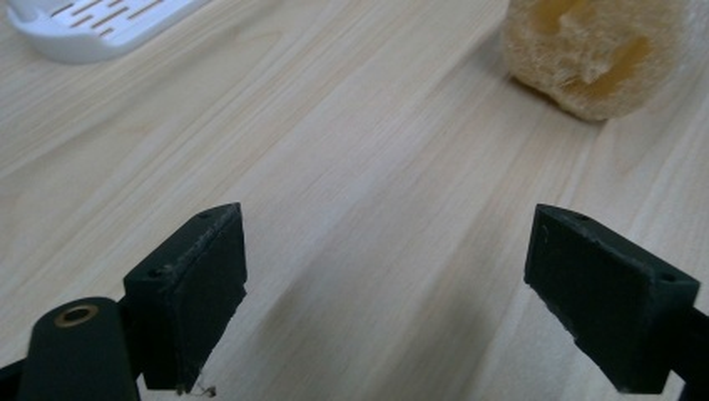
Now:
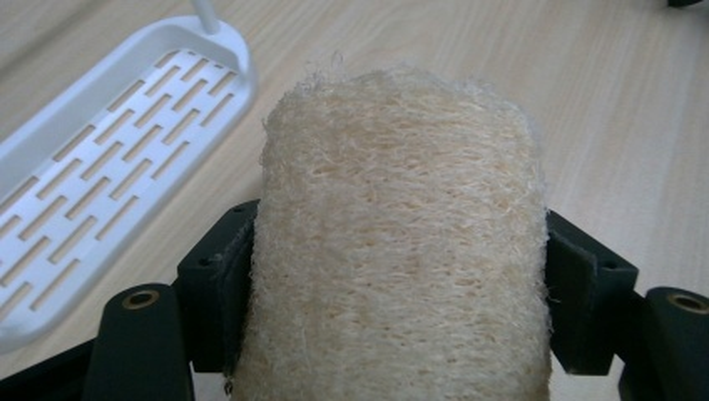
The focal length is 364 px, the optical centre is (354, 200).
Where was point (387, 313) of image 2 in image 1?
out of view
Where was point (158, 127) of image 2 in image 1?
out of view
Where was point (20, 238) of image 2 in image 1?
[107, 7]
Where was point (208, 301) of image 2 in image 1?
on the gripper
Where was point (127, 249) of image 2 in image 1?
[183, 19]
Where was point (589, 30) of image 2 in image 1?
out of view
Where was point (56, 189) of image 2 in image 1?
out of view
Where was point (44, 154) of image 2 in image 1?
out of view
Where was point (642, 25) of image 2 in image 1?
out of view
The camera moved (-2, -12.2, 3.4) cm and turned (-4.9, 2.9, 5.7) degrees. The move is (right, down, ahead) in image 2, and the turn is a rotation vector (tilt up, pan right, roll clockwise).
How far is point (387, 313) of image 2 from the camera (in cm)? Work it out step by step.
Match in image 1: out of view, so can't triangulate
Depth by eye: about 5.6 cm
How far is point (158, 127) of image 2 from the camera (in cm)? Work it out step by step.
Match in image 1: out of view, so can't triangulate
Depth by eye: about 16.8 cm
